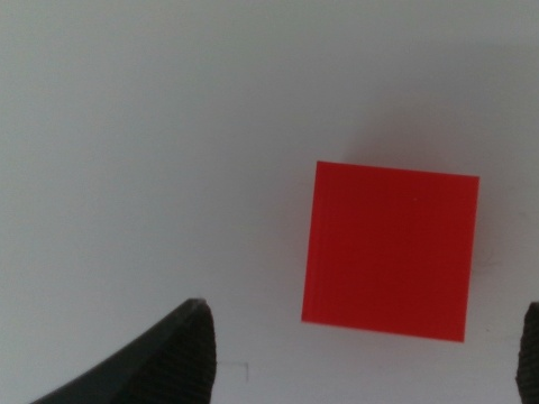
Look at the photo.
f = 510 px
**Question:** What move in the plane at right angles to the fingers makes the tool tip face the red cube head-on? Tell me briefly.
**Answer:** Adjust 0.9 cm to the right and 0.3 cm up.

**Question:** How far does the arm still need to advance before the fingertips are even with the red cube? Tell me briefly.
**Answer:** It's 4.0 cm.

